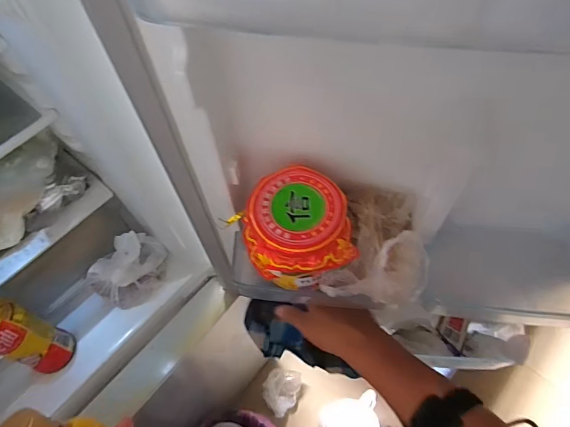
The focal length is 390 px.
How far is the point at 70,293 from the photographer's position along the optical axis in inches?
26.62

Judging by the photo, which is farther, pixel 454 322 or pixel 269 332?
pixel 454 322

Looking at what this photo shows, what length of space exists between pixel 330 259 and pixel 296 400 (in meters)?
1.111

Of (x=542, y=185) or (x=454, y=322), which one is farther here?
(x=454, y=322)

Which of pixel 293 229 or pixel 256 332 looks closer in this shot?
pixel 293 229

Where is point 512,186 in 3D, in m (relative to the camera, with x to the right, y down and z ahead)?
(0.257, -0.031, 0.446)

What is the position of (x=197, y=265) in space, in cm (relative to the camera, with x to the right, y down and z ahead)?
(-15.9, 9.6, 72.2)

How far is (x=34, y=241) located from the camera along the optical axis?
0.591 metres

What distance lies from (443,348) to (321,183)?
1.218 ft

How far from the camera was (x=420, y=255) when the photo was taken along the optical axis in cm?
35.4

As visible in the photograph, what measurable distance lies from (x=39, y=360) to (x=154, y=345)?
0.175m

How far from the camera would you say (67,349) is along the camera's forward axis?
0.627 meters

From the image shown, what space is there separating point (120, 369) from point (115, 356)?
0.025m

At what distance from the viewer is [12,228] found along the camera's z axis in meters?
0.570

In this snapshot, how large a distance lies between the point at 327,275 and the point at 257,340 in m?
0.211

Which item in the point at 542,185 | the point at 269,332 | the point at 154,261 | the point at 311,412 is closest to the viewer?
the point at 542,185

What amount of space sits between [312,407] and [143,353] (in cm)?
78.0

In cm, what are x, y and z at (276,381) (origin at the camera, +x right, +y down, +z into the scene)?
(-2.7, 53.2, 124.6)

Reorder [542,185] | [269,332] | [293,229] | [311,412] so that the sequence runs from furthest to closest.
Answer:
1. [311,412]
2. [269,332]
3. [542,185]
4. [293,229]

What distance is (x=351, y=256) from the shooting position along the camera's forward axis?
360 mm

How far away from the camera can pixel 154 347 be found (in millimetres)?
702

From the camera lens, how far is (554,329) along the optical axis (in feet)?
4.461

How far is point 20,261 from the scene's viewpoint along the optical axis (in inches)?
22.90
